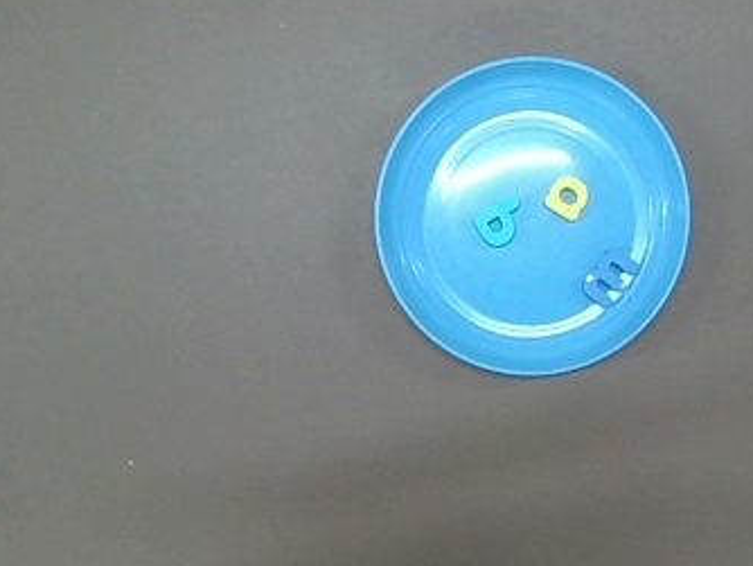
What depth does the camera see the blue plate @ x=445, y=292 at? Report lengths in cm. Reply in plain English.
From where the picture was taken, the blue plate @ x=445, y=292 is about 57 centimetres away.
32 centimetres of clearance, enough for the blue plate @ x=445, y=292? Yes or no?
Yes
